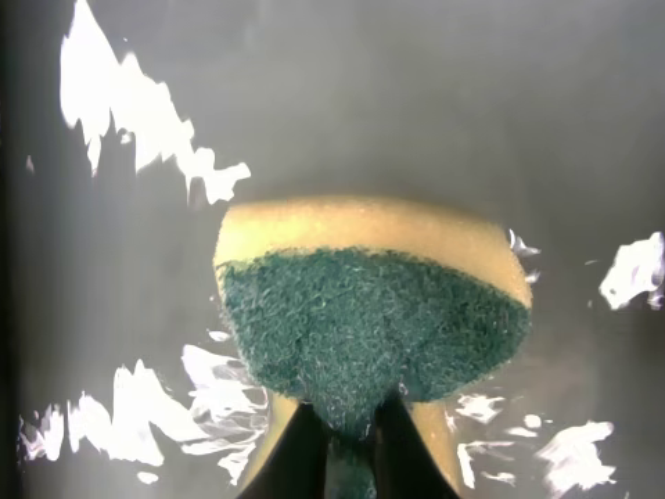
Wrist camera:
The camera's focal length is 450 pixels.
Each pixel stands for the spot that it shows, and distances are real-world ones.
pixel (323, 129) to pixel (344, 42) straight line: 2 cm
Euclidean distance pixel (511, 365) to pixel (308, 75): 8 cm
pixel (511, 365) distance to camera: 11 cm
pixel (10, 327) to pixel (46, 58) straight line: 6 cm
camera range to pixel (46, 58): 9 cm
